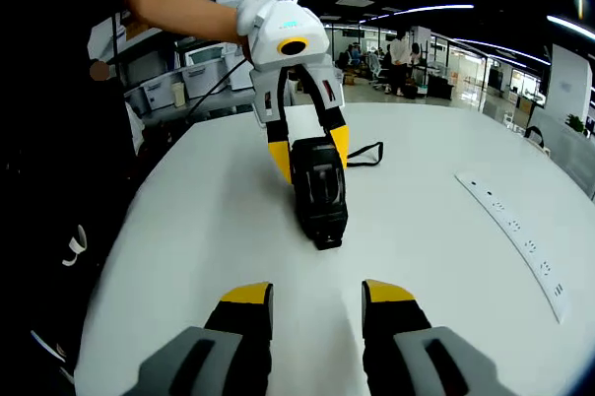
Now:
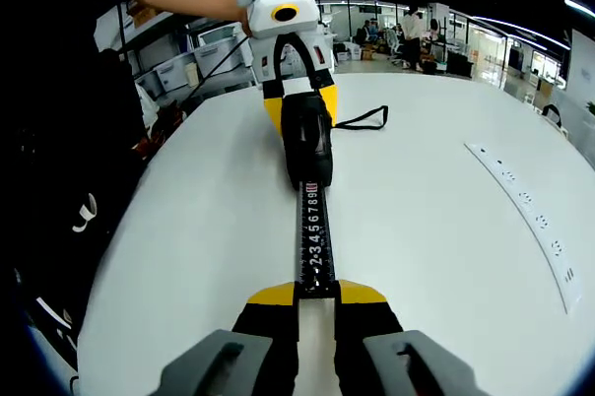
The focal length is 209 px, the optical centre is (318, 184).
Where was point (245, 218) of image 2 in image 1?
[252, 259]
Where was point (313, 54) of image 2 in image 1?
[323, 90]
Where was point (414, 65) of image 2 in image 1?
[395, 90]
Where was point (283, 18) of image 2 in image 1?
[290, 51]
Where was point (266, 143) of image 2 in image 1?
[265, 177]
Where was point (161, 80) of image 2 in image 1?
[147, 97]
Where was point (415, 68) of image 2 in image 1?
[395, 92]
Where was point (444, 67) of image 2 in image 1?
[425, 90]
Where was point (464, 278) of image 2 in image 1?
[465, 303]
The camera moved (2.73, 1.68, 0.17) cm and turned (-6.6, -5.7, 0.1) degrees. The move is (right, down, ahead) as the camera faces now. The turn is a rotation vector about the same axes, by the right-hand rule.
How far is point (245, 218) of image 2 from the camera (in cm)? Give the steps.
Same point in image 1: (252, 259)
Lens distortion: too large to triangulate
Depth: about 19.6 cm
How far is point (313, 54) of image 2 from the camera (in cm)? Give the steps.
Same point in image 1: (323, 90)
Lens distortion: too large to triangulate
Depth: about 20.7 cm
